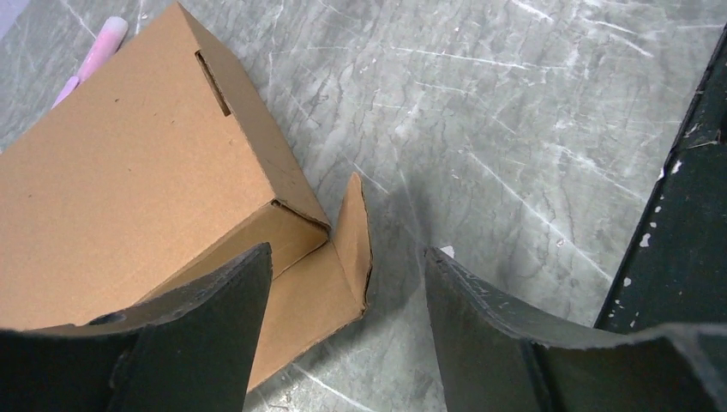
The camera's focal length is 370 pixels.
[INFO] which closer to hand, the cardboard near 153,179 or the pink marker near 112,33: cardboard
